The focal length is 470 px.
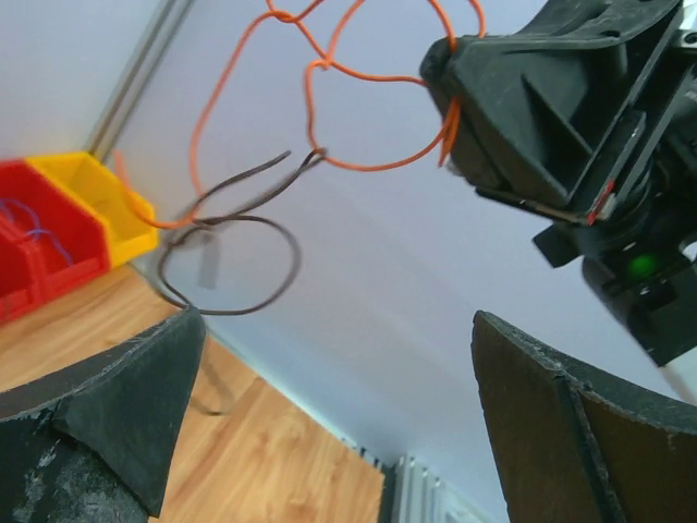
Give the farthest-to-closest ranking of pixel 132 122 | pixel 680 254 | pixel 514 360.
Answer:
pixel 132 122, pixel 680 254, pixel 514 360

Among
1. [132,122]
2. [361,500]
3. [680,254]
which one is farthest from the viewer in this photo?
[132,122]

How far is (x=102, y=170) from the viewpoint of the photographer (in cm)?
72.9

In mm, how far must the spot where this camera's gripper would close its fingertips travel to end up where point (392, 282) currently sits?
597

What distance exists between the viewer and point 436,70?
0.15m

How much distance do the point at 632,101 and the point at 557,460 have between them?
160 mm

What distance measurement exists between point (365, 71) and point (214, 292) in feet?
1.41

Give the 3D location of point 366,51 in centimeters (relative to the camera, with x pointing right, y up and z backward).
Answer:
(2.5, 28.8, -64.8)

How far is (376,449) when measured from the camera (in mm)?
819

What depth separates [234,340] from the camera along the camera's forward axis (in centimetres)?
76.5

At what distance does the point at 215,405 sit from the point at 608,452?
62.3cm

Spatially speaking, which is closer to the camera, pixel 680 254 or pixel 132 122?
pixel 680 254

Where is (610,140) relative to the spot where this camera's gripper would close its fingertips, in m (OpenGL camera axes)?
(0.109, 0.067, -0.040)

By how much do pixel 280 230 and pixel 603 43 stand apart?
24.03 inches

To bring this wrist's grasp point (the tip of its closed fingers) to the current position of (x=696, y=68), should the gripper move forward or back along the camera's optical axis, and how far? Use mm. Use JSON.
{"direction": "forward", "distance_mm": 51}

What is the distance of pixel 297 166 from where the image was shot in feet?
2.34

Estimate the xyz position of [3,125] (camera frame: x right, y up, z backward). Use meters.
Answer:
(-0.420, 0.165, -0.561)

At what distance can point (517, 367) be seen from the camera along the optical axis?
11.2 cm

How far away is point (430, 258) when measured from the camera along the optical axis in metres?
0.72

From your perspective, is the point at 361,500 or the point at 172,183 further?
the point at 172,183

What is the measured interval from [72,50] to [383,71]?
39.9cm

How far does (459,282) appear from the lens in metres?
0.72

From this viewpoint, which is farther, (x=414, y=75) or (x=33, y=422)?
(x=414, y=75)

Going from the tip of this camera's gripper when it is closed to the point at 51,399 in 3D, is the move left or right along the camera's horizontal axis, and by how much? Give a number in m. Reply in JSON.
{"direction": "left", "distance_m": 0.045}

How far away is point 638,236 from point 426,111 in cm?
43.7

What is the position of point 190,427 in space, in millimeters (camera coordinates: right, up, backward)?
(-198, -208, -581)

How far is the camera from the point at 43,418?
0.07 meters
